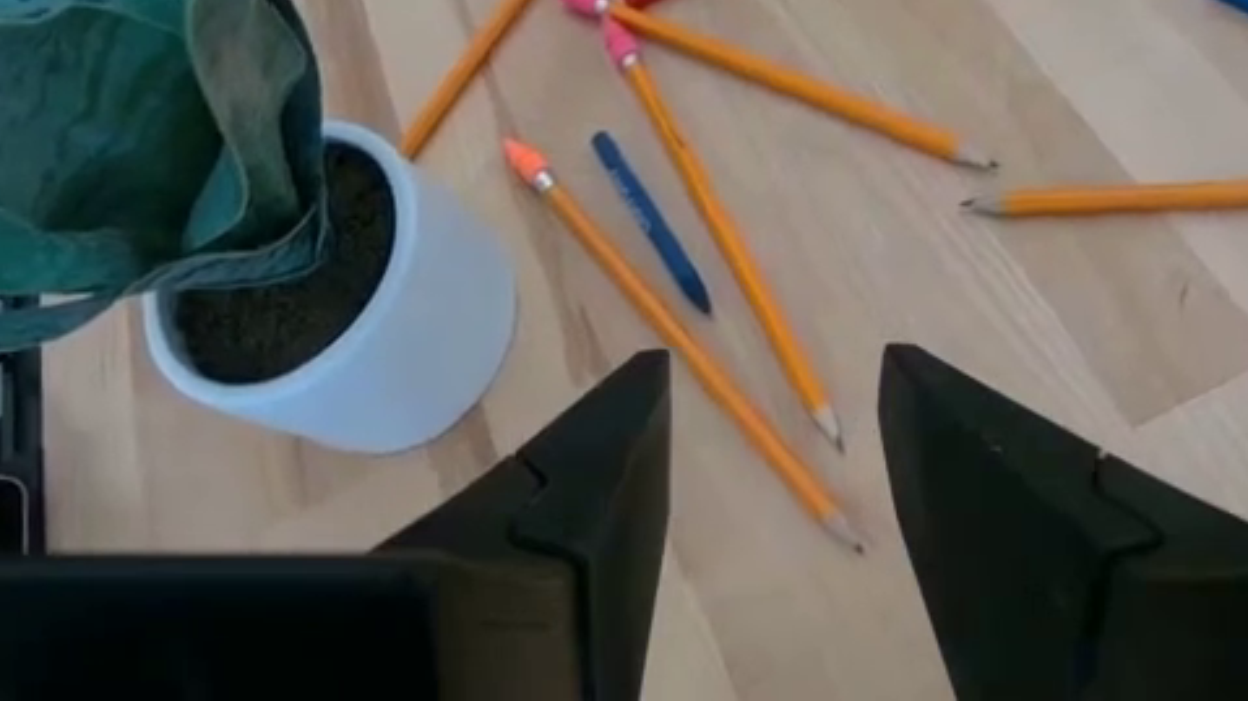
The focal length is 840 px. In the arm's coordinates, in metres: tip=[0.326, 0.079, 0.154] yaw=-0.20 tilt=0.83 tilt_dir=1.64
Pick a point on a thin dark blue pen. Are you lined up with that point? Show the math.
Thin dark blue pen: at (647, 220)
Where the gripper would land, going straight down: (879, 519)
Gap right in the image ~ -0.075 m
Gap up in the image ~ 0.107 m
Image right, in the arm's axes = (cos(yaw), sin(yaw)) = (cos(-0.20), sin(-0.20)) = (0.980, -0.199)
Image up, in the arm's axes = (-sin(yaw), cos(yaw)) = (0.199, 0.980)
Move = gap right * image right + gap up * image up = -0.075 * (0.980, -0.199) + 0.107 * (0.199, 0.980) = (-0.052, 0.120) m
New position = tip + move = (0.326, 0.079) + (-0.052, 0.120) = (0.274, 0.199) m
Distance to move = sqrt((-0.052)**2 + 0.120**2) = 0.131 m
Lined up (within 0.02 m)? 0.131 >= 0.02, so no
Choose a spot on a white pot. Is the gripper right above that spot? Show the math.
White pot: at (350, 327)
Where the gripper would land, going straight down: (879, 519)
Gap right in the image ~ -0.146 m
Gap up in the image ~ 0.052 m
Image right, in the arm's axes = (cos(yaw), sin(yaw)) = (cos(-0.20), sin(-0.20)) = (0.980, -0.199)
Image up, in the arm's axes = (-sin(yaw), cos(yaw)) = (0.199, 0.980)
Move = gap right * image right + gap up * image up = -0.146 * (0.980, -0.199) + 0.052 * (0.199, 0.980) = (-0.133, 0.080) m
New position = tip + move = (0.326, 0.079) + (-0.133, 0.080) = (0.193, 0.159) m
Distance to move = sqrt((-0.133)**2 + 0.080**2) = 0.155 m
Lined up (within 0.02 m)? 0.155 >= 0.02, so no
